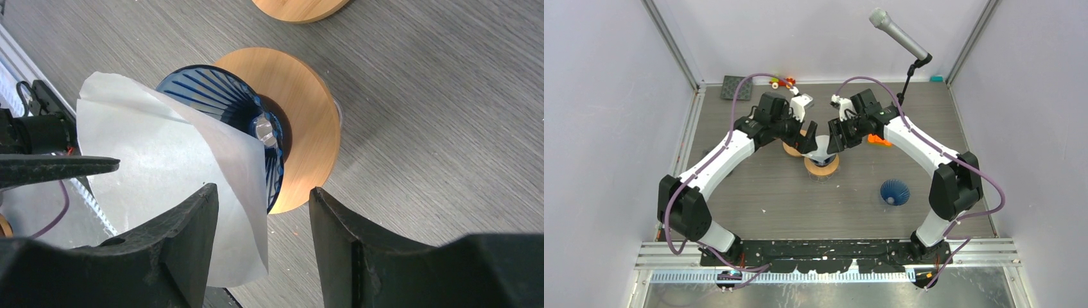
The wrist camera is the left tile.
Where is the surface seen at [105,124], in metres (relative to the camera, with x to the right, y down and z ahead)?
(-0.082, -0.017, 0.139)

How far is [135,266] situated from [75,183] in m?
0.552

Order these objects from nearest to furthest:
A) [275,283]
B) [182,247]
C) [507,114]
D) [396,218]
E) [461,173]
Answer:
1. [182,247]
2. [507,114]
3. [461,173]
4. [396,218]
5. [275,283]

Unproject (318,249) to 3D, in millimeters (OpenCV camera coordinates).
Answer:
(22, 40, 120)

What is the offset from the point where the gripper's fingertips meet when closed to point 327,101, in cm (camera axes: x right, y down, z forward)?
(3.9, -5.2, 2.0)

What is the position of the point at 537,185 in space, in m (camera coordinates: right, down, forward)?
(0.203, 0.021, 0.207)

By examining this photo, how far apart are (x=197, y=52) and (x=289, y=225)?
22.5 cm

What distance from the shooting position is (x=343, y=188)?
0.278 m

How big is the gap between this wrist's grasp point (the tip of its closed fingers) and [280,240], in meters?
0.196

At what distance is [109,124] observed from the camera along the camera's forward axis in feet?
0.456

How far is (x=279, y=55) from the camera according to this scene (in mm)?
177

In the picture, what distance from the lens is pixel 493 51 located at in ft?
0.659

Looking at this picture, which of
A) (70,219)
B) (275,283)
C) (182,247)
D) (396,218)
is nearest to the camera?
(182,247)

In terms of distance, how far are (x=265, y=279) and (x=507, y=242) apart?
35.2 centimetres

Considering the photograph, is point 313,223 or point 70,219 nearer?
point 313,223

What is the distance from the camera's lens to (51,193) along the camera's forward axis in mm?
551

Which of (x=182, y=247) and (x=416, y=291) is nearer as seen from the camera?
(x=416, y=291)

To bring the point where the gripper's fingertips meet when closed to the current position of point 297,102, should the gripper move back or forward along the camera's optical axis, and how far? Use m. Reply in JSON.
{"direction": "forward", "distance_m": 0.029}

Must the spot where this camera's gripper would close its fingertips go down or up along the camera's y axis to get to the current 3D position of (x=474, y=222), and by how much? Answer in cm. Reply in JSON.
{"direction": "down", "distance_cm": 3.7}

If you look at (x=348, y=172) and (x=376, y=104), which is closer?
(x=376, y=104)

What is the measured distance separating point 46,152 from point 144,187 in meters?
0.405

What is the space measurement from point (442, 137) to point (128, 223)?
0.783ft

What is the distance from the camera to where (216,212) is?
13.7cm

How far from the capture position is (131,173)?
0.476 ft

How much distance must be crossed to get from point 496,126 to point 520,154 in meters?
0.027

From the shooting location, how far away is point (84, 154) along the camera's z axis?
143 mm

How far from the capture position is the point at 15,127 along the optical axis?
39.6 cm
